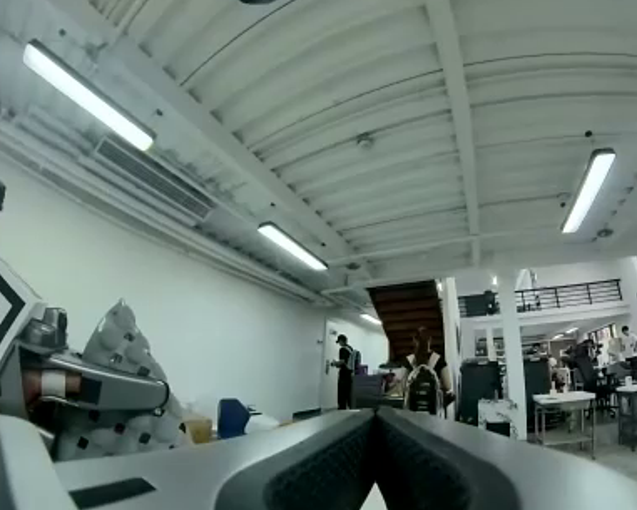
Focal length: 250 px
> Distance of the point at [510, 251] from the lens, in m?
2.99 m
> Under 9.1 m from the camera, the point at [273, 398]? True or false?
true
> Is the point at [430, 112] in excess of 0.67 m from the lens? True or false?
true
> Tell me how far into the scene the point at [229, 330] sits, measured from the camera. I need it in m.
3.56 m
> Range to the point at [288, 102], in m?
1.72 m
